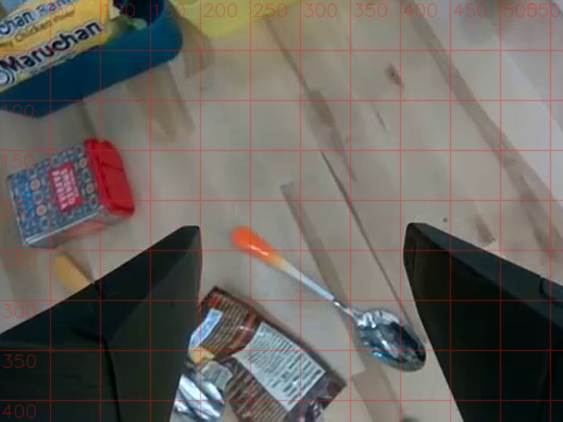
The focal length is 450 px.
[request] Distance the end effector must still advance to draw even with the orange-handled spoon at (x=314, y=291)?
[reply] ~198 mm
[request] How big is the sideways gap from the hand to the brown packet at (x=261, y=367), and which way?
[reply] 18 mm left
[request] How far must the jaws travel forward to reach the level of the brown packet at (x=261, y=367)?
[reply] ~167 mm
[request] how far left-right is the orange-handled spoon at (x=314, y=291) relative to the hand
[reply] 23 mm right
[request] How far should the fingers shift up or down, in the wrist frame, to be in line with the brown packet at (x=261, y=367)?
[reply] 202 mm down
